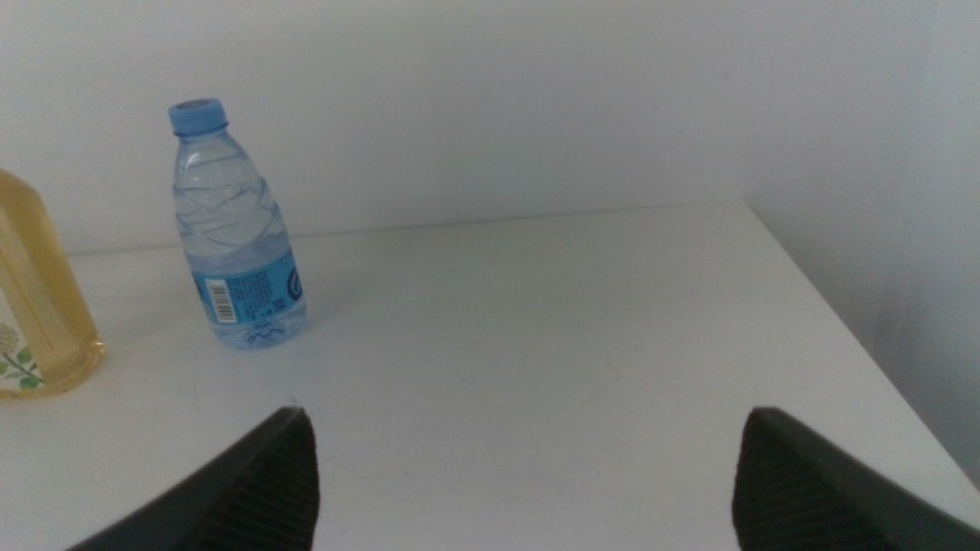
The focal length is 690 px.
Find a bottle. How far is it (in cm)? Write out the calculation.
Location: (230, 216)
Edge pixels: (189, 102), (270, 344)
Size in the image = √((270 − 189)² + (344 − 102)²) = 255 px
True size ≈ 16.5 cm
Depth = focal length × true size ÷ size in the image = 690 × 16.5 ÷ 255 = 44.6 cm
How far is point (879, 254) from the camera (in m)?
0.657
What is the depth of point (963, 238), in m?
0.537
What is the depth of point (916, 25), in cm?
55.4
